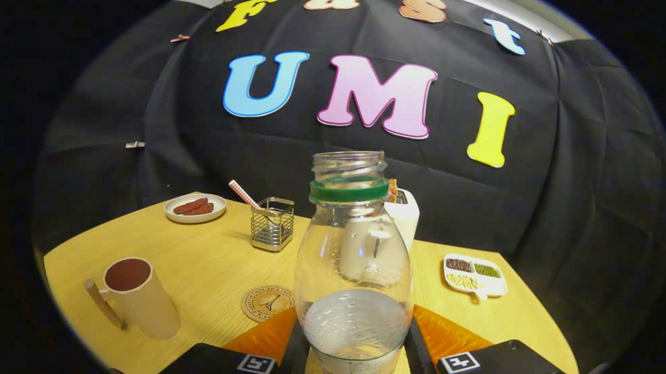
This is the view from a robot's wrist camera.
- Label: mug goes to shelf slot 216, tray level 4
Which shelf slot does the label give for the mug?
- Shelf slot 216.
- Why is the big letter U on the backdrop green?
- It isn't green; the U is blue.
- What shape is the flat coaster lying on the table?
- Round, like a disc.
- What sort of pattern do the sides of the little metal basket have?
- The sides have an open wire grid pattern.
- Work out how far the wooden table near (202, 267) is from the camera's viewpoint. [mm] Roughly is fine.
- Approx. 314 millimetres
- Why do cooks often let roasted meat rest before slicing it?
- Resting helps the meat hold on to its juices when it is cut.
